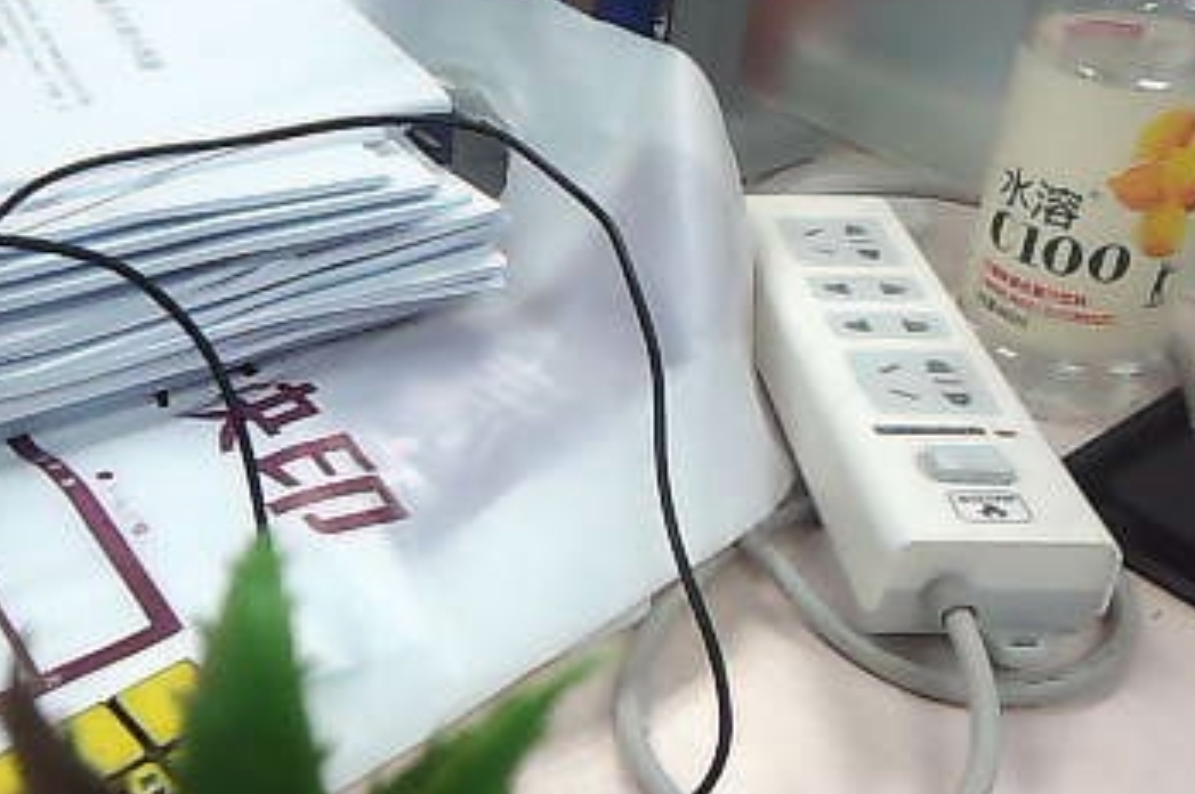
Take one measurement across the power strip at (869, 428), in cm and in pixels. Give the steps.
Real size ~ 6.1 cm
Opposite edges: (795, 457), (1000, 379)
Size in the image = sqrt((1000 - 795)**2 + (457 - 379)**2) = 219 px
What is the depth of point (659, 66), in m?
0.472
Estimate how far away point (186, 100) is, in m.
0.455
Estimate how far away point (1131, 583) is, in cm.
42.2
